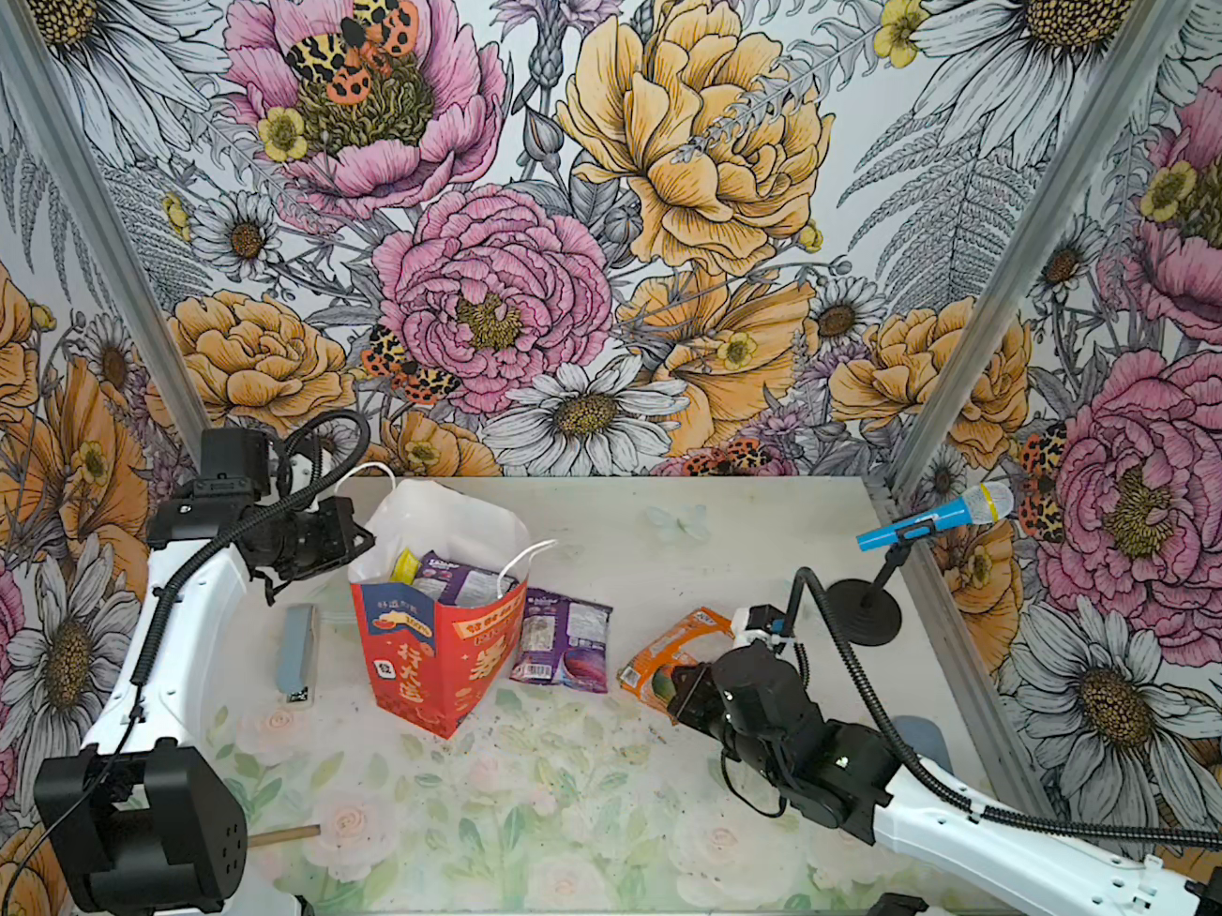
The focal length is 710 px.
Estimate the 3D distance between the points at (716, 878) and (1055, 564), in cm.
59.4
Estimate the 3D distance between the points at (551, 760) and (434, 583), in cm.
27.4
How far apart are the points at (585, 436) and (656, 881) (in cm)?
69.6
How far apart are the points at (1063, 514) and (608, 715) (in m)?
0.637
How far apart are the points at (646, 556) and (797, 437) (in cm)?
33.8
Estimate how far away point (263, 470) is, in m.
0.676
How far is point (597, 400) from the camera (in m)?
1.151
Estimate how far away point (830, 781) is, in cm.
56.3
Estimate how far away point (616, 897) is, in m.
0.817
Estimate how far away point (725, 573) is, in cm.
112.4
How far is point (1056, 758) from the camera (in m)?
0.921
